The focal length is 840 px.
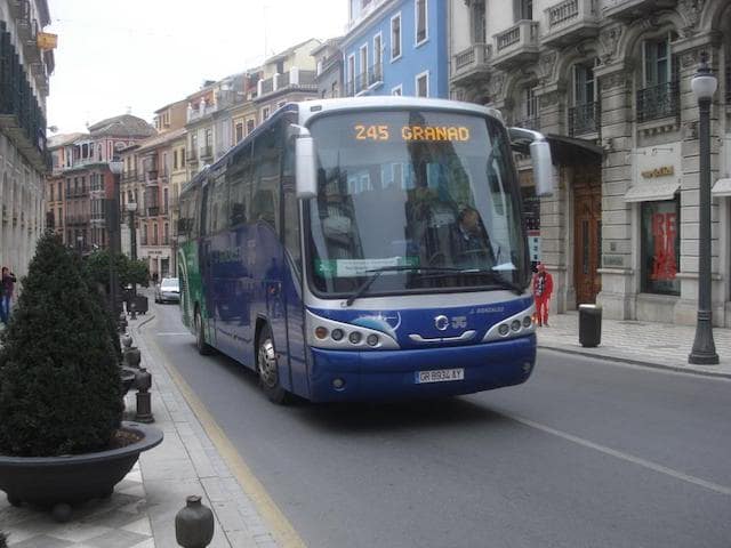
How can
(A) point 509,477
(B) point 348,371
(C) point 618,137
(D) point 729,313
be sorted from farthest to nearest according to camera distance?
(C) point 618,137 → (D) point 729,313 → (B) point 348,371 → (A) point 509,477

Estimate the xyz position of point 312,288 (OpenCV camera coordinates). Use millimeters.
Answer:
(-495, 133, 7855)

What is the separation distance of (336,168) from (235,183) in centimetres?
415

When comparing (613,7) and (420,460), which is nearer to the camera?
(420,460)

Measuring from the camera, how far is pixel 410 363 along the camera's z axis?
780cm

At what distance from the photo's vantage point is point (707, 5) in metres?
19.0

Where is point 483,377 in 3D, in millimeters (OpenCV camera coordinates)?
(1143, 999, 8156)

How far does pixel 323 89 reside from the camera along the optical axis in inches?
2042

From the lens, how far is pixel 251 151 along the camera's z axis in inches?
420

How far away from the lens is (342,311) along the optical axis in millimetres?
7750

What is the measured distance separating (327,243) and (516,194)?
2058mm

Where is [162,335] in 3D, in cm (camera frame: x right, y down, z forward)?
(-537, 162, 2236)

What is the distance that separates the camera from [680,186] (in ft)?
66.4

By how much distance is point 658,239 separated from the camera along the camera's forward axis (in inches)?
846

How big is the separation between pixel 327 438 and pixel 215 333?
6543 mm

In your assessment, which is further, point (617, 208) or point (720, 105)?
point (617, 208)

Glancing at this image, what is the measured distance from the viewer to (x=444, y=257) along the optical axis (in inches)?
316

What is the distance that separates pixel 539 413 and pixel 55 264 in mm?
5442

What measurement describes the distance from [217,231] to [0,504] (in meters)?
8.04

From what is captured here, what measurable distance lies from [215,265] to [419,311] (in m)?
6.61

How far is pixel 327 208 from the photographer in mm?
7930

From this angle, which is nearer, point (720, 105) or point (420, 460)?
point (420, 460)

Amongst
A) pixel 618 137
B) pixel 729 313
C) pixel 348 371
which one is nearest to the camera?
pixel 348 371
